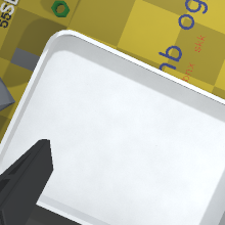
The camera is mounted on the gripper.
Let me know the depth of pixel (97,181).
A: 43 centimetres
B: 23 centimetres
B
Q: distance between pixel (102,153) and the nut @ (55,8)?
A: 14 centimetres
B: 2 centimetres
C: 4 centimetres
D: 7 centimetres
A
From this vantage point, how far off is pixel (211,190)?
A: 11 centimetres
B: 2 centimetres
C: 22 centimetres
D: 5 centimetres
C
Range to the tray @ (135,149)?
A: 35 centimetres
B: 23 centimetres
B
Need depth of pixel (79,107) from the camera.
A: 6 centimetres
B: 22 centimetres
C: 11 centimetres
B
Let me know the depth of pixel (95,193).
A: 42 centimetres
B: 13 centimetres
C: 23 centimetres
C
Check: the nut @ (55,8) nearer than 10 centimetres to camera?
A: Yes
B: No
B
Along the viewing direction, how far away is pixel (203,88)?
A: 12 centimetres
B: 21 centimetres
B
